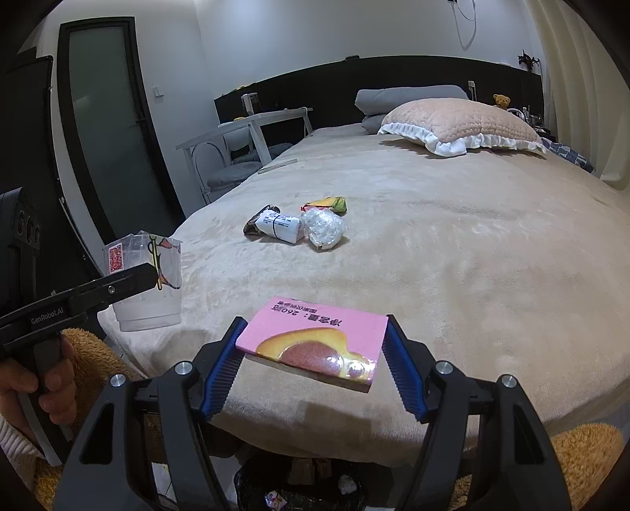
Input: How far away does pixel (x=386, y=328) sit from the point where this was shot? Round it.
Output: Roughly 0.11 metres
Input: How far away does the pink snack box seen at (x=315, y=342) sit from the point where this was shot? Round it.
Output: Roughly 0.10 metres
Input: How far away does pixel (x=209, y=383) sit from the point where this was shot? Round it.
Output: Roughly 0.07 metres
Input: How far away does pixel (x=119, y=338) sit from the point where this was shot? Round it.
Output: Roughly 0.26 metres
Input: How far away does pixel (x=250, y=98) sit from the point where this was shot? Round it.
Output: Roughly 1.50 metres
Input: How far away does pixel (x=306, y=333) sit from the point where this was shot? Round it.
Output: Roughly 0.10 metres
